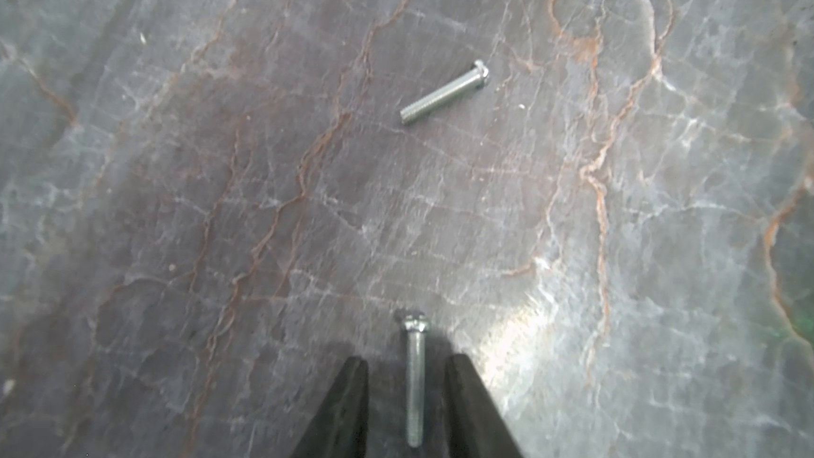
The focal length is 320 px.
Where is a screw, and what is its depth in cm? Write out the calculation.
Position in the image: (474, 78)
Edge pixels: (402, 123), (487, 68)
Span in the image = √((487 − 402)² + (123 − 68)²) = 101 px
True span ≈ 3.4 cm
Depth = focal length × true span / span in the image = 320 × 3.4 / 101 = 10.8 cm
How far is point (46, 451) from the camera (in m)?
0.092
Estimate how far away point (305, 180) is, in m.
0.107
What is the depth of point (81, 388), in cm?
9.5
